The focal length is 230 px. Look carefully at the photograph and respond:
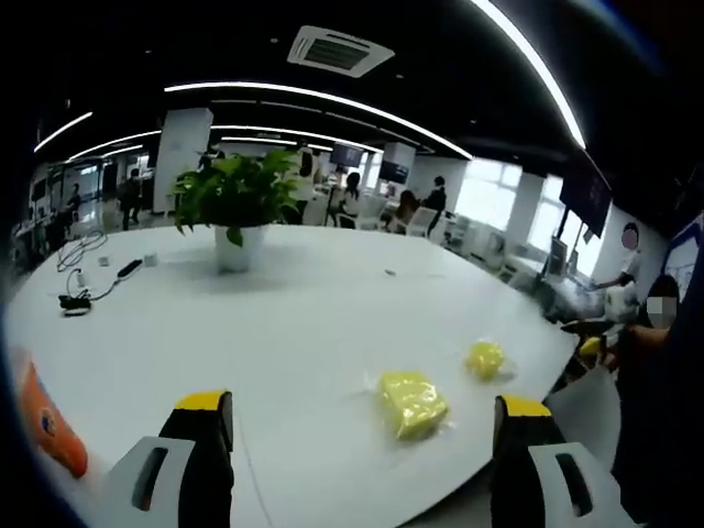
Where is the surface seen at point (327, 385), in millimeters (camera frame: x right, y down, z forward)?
(-54, 146, 319)

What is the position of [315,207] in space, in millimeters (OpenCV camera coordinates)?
(-693, -1124, 3134)

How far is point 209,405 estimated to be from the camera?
0.074 m

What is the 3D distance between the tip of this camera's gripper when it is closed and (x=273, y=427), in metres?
0.197

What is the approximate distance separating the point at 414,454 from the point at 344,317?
315mm

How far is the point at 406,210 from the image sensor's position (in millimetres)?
3335

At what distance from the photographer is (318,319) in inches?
18.24

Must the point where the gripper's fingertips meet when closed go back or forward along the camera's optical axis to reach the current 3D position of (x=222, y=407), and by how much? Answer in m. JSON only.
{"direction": "back", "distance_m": 0.048}

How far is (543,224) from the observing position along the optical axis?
11.192 feet

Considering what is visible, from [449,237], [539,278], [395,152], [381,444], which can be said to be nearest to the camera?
[381,444]

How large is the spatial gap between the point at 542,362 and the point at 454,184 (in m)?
5.639

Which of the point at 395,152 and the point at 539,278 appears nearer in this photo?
the point at 539,278

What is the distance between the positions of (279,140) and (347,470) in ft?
22.349

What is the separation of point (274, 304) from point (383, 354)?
25.2 centimetres

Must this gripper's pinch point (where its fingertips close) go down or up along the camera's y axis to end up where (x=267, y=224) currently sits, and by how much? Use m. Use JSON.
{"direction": "up", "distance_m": 0.211}

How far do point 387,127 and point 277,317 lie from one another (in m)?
5.865

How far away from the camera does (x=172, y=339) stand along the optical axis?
11.51 inches

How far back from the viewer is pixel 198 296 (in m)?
0.419

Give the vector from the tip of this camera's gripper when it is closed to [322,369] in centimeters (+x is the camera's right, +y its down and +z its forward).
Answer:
(-6.2, 8.0, 22.4)

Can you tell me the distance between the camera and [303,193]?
2.606 m

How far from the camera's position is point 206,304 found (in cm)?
40.6

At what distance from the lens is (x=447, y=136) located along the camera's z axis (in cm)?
419.4

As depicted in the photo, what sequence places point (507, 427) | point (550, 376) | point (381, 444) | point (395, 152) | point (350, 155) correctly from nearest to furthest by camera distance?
point (507, 427)
point (381, 444)
point (550, 376)
point (350, 155)
point (395, 152)

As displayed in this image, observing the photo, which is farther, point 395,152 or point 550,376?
point 395,152

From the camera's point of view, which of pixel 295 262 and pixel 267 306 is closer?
pixel 267 306

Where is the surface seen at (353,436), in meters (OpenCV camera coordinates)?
(-0.013, 0.189, 0.250)

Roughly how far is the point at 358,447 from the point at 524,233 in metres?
4.937
